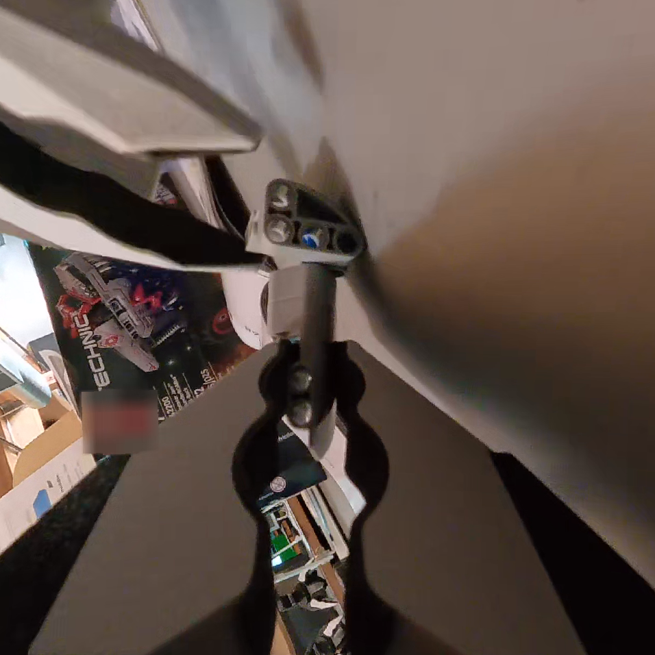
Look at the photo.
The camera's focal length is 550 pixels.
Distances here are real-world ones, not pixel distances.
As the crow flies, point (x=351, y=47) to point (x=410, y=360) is 6.6 centimetres.
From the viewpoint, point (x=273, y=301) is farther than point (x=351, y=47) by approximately 3.7 centimetres.
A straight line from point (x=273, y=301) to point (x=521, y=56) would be 8.4 centimetres long.
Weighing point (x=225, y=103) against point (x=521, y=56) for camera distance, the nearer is point (x=521, y=56).
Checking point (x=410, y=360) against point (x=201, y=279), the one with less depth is point (x=410, y=360).
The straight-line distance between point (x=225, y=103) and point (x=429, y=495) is 8.7 centimetres.
